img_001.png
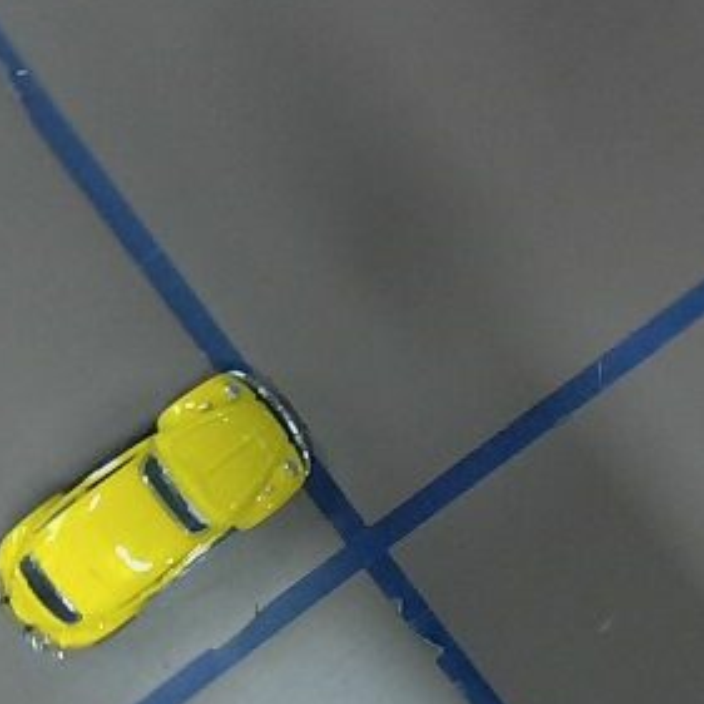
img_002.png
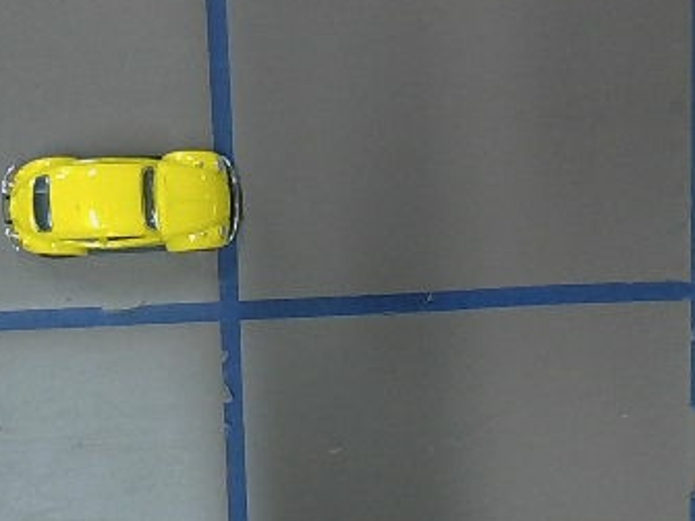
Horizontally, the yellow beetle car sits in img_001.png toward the left.
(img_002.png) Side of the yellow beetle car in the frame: left.
